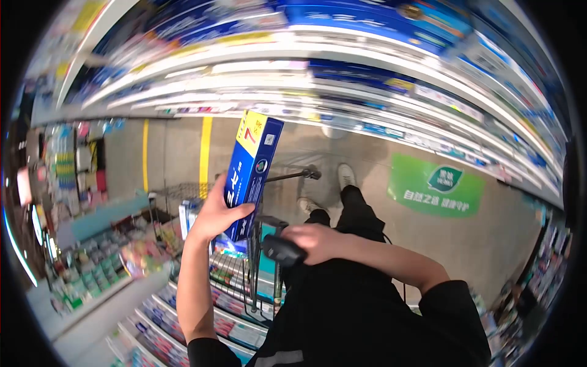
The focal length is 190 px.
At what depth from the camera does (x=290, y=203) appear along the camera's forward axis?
1.46 meters

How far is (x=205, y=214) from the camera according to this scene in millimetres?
289

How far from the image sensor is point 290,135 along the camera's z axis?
1386mm

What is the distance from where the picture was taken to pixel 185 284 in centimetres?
25.8

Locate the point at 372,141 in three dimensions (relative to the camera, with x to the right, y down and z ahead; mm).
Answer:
(553, -299, 1195)

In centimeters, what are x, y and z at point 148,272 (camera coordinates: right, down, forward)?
(-109.3, 66.8, 99.3)

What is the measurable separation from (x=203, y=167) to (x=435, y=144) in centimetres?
177.5

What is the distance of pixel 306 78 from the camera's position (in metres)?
0.42

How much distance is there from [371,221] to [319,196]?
0.81 metres

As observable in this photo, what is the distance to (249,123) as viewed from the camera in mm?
275

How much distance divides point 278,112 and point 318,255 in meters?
0.87

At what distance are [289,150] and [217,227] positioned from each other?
45.84 inches

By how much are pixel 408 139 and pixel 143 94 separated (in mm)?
1373

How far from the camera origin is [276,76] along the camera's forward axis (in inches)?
16.55

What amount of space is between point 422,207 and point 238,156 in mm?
1478

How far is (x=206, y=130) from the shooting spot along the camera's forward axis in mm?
1458

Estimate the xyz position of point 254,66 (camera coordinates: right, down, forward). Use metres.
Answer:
(-0.091, -0.283, 0.382)

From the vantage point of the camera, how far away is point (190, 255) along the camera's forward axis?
10.61 inches
